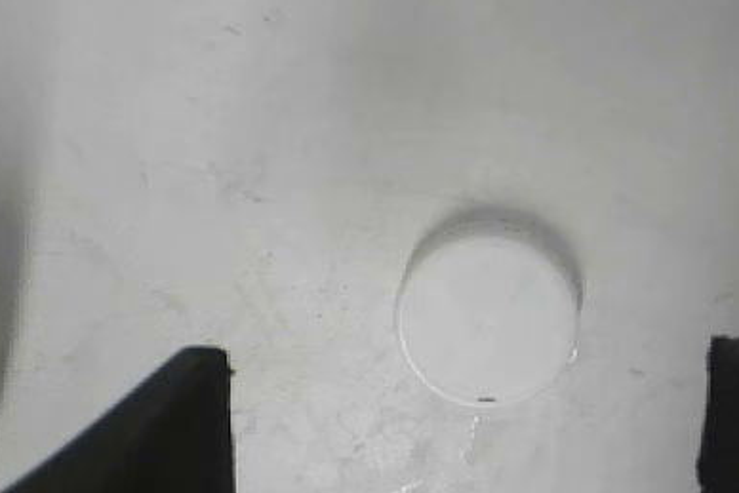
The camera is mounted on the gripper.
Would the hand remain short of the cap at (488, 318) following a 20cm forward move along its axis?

no

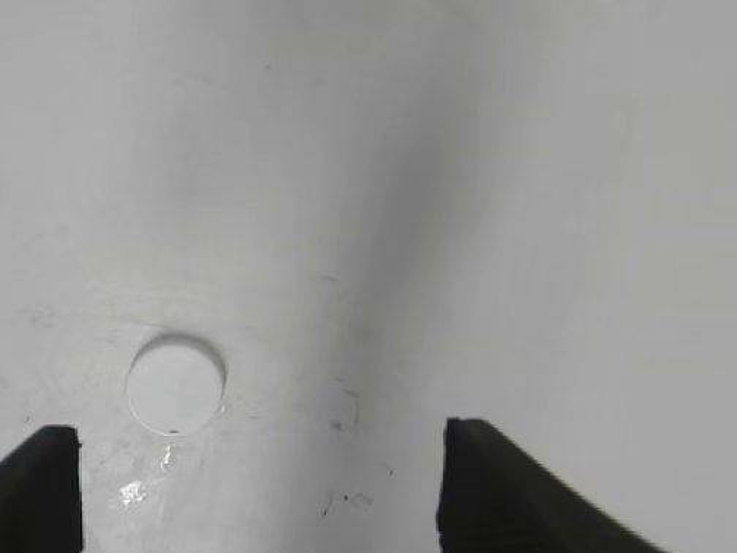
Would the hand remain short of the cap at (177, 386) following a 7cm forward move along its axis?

yes

